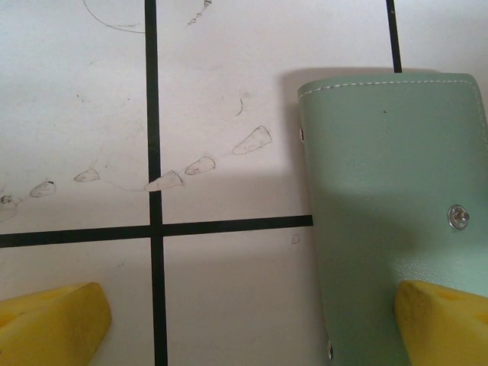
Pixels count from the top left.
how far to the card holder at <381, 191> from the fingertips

about 54 mm

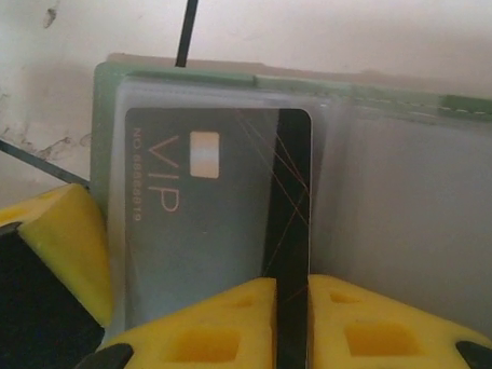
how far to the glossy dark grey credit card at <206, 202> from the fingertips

about 30 mm

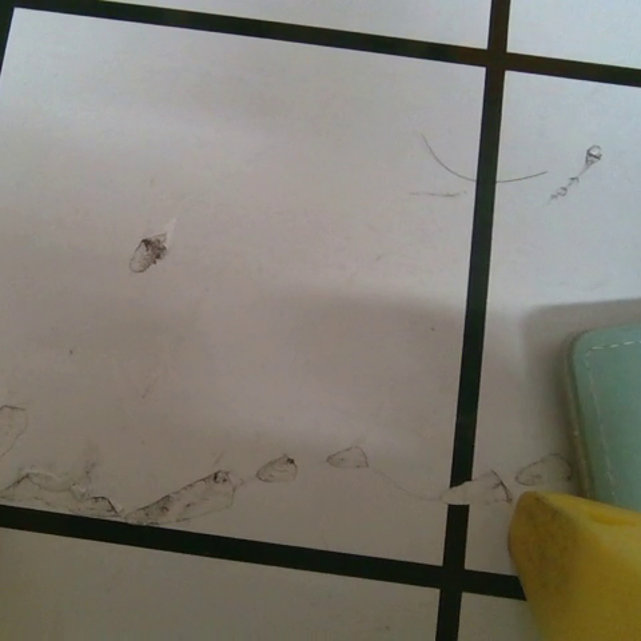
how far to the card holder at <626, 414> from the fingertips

about 70 mm

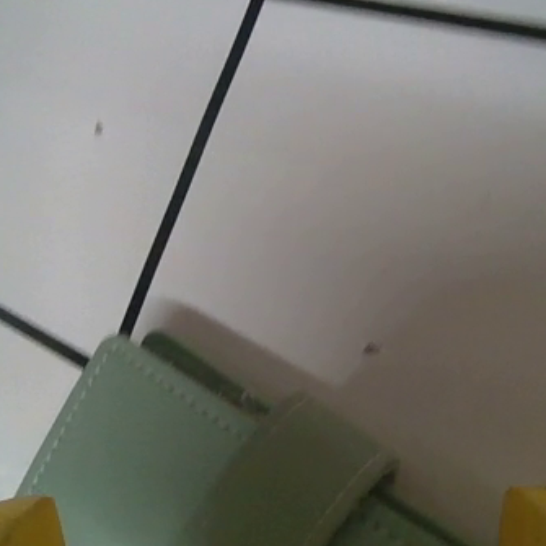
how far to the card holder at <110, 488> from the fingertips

about 52 mm

